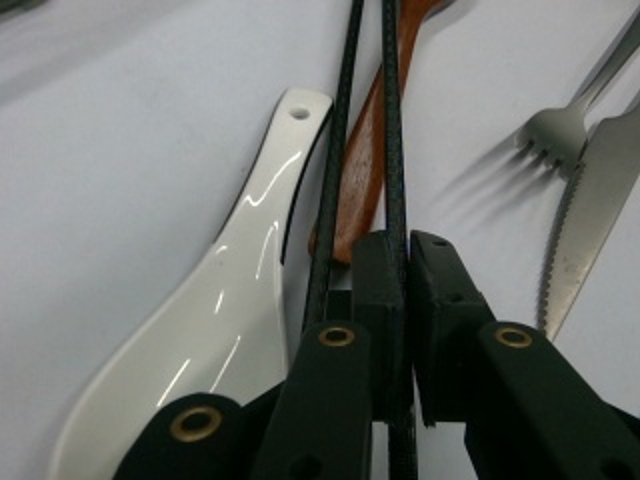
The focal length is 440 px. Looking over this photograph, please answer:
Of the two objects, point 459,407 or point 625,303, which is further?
point 625,303

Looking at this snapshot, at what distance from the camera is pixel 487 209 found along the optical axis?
0.139 m

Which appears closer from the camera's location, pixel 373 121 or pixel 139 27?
pixel 373 121

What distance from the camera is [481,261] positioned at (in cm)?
13.1

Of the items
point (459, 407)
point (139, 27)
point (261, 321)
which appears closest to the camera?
point (459, 407)

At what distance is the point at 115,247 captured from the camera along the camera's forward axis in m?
0.126

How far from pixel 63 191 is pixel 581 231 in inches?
6.32

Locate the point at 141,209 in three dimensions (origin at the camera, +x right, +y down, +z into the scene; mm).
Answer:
(-52, -9, 132)

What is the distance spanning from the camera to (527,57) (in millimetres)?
173

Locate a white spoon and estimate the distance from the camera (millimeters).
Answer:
[237, 261], 99 millimeters

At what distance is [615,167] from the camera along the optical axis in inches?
5.80

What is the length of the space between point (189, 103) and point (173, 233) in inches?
1.89

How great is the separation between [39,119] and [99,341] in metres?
0.075

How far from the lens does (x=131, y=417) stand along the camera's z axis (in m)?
0.084

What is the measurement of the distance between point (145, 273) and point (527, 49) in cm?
17.0

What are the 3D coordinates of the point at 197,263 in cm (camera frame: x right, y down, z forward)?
(-3.4, 0.6, 12.6)

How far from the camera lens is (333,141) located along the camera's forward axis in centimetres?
13.1

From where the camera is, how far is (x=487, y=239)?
0.135m
